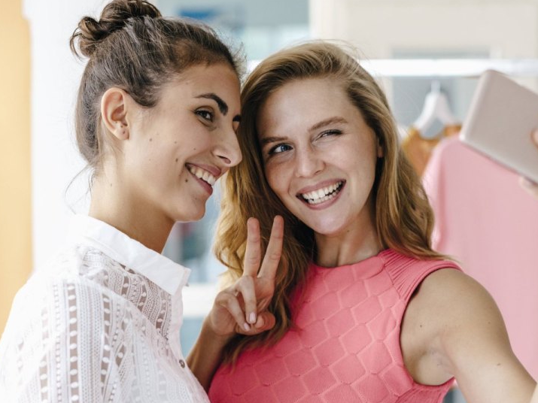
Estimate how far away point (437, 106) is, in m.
2.24
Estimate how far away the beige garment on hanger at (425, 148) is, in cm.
228.3
